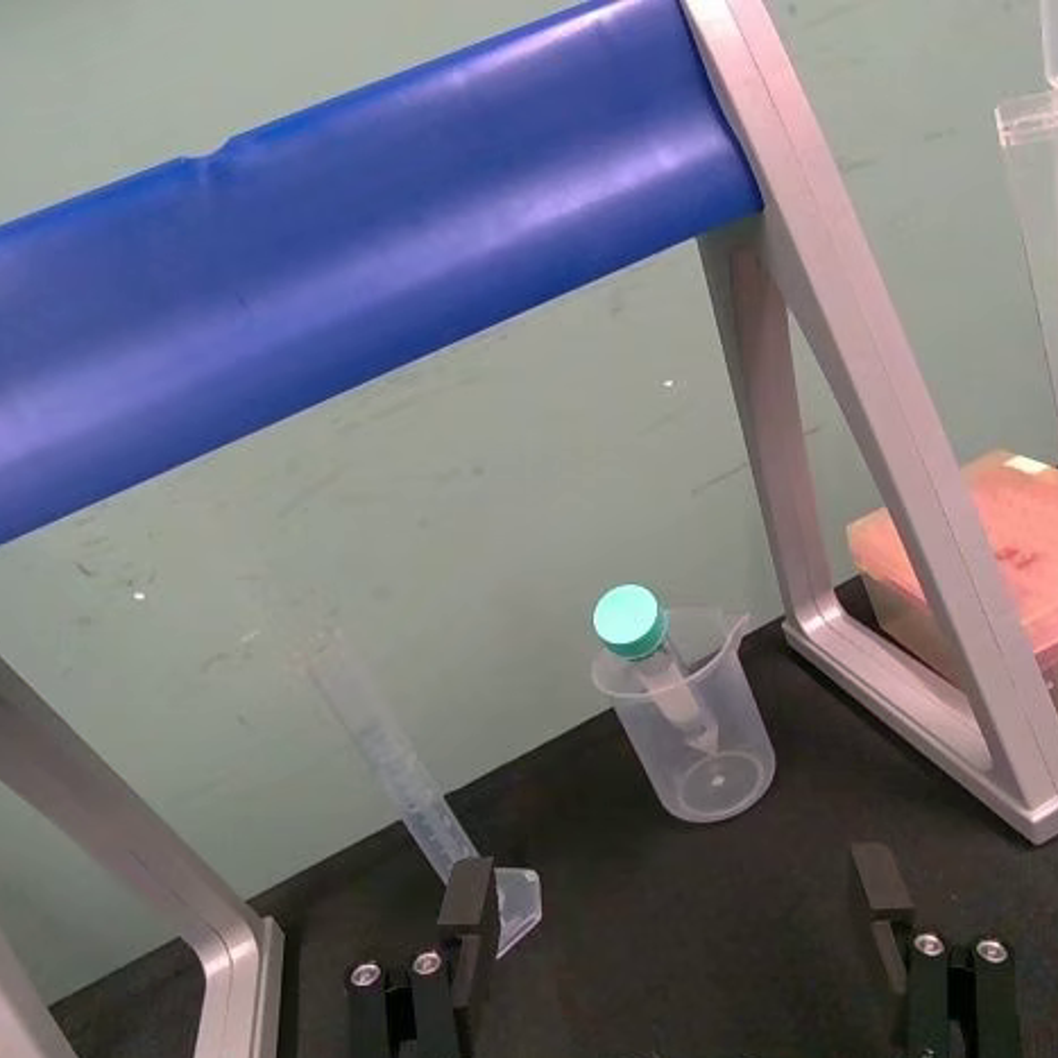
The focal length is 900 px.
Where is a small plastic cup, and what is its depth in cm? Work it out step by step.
Position in the image: (696, 744)
Opposite edges: (623, 728), (756, 702)
Apparent size = √((756 - 623)² + (728 - 702)²) = 136 px
Actual size ≈ 4.8 cm
Distance from the camera = focal length × actual size / apparent size = 900 × 4.8 / 136 = 31.8 cm
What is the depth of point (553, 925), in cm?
32.2
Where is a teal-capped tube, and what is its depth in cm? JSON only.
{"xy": [635, 633], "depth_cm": 29.0}
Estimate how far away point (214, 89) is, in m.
0.535
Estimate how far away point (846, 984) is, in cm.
25.6
